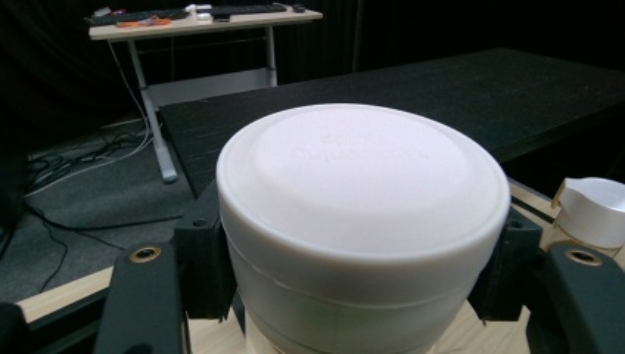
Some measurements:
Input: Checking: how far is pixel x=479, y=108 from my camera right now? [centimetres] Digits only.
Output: 25.9
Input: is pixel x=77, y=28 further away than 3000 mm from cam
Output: No.
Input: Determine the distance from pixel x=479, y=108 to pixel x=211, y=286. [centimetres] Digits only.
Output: 25.6
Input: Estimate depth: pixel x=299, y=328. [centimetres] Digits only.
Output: 6.5
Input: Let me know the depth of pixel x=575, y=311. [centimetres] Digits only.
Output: 5.3
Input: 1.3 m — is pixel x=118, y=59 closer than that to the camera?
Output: No.
